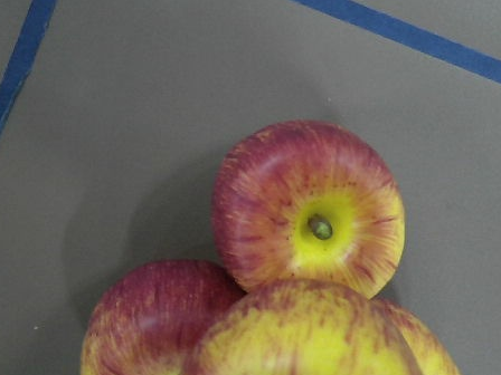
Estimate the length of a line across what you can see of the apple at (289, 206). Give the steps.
True size ~ 6.6 cm
Edge pixels: (213, 202), (404, 212)
Size in pixels = sqrt((404 - 213)**2 + (212 - 202)**2) = 191 px
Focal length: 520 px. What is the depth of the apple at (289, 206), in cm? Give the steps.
Distance from the camera = focal length * true size / size in pixels = 520 * 6.6 / 191 = 18.0 cm
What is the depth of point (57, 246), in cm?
22.1
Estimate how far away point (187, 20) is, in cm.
22.2
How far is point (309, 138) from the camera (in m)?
0.174
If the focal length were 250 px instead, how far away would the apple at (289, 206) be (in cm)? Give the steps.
Distance from the camera = focal length * true size / size in pixels = 250 * 6.6 / 191 = 8.6 cm
